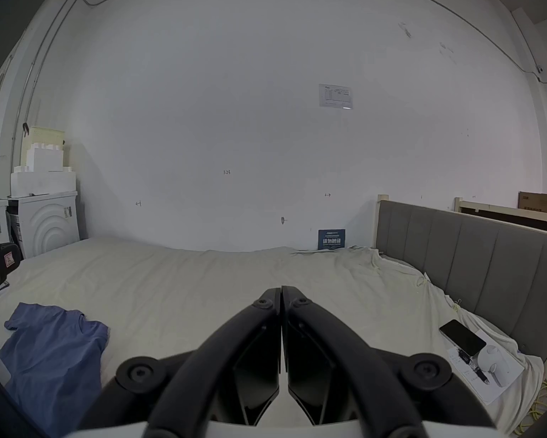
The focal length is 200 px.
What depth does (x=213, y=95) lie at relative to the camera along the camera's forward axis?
1074 millimetres

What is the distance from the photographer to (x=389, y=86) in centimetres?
105.5

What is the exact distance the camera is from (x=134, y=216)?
1.203 meters

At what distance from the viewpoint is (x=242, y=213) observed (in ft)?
3.952

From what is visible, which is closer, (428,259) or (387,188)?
(428,259)

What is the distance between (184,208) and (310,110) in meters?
0.995

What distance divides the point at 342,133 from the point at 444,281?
986 millimetres

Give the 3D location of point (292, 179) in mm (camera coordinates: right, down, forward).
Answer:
(111, -231, 1175)

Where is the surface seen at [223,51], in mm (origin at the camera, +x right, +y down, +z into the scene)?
(-359, -1103, 1008)

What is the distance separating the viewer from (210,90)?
1.066 m

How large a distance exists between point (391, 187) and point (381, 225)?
12.27 inches

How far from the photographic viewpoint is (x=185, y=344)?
1.393 ft

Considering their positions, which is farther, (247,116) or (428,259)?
(247,116)

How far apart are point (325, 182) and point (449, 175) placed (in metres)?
1.088

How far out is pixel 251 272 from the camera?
882mm

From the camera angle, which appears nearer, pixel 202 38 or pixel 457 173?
pixel 202 38

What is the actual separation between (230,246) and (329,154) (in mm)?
832

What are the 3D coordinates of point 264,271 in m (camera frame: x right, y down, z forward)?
(-0.043, 0.236, 0.896)

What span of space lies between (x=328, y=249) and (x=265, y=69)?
1216 mm

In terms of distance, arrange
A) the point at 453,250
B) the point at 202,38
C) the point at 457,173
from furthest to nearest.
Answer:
the point at 457,173 → the point at 202,38 → the point at 453,250

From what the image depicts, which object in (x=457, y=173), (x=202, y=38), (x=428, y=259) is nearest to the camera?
(x=428, y=259)

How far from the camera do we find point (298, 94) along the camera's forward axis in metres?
1.080

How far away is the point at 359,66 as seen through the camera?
1032mm
